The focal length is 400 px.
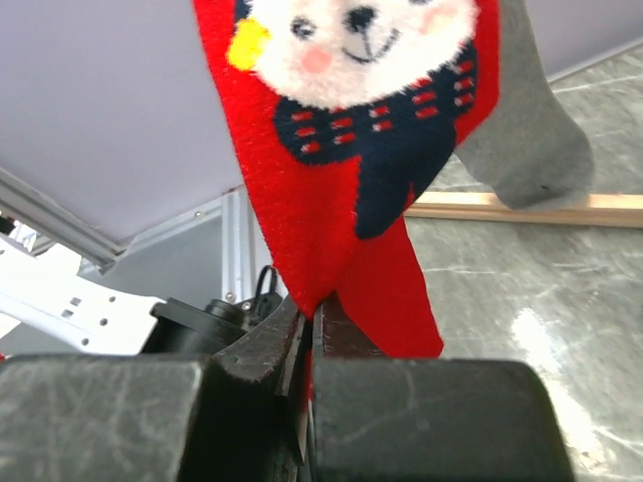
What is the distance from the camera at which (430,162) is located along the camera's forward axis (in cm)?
11.2

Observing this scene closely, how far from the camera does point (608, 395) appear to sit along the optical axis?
286 millimetres

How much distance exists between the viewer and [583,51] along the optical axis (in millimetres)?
480

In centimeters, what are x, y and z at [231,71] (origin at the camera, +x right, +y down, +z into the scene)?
(-2.2, -3.8, 9.0)

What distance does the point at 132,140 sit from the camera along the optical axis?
0.49 meters

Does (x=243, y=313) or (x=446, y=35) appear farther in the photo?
(x=243, y=313)

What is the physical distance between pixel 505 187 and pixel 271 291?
25.8cm

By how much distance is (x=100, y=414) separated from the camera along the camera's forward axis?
0.101ft

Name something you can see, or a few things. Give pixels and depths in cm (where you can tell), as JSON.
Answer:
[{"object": "grey sock", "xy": [522, 131]}, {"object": "red sock", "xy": [333, 171], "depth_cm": 10.4}]

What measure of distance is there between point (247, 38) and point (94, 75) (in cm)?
43.2

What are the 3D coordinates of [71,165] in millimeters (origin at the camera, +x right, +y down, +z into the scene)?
(-331, -95, 502)

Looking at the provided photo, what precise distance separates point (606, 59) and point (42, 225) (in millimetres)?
736

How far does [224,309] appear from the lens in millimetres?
303

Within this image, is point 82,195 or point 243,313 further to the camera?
point 82,195

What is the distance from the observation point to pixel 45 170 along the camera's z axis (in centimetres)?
49.9

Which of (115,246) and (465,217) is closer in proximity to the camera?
(465,217)

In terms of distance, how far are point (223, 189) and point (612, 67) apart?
1.668ft

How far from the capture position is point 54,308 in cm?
28.9
